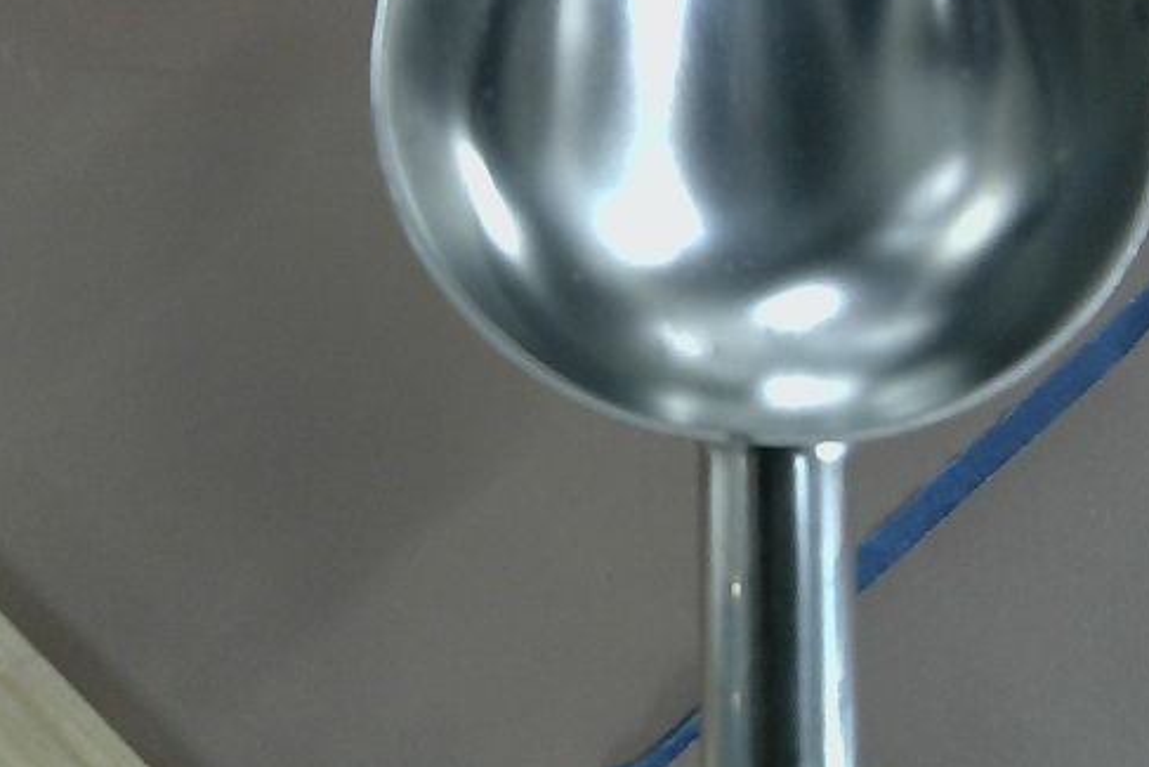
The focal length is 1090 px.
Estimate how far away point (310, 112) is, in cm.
30.5
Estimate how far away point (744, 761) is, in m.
0.104
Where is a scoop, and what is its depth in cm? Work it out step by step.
Pixel: (775, 64)
Endpoints: (428, 264), (1124, 264)
Size in the image = 1124 - 428 = 696 px
True size ≈ 7.8 cm
Distance = focal length × true size / size in the image = 1090 × 7.8 / 696 = 12.2 cm
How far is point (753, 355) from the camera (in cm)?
11.6
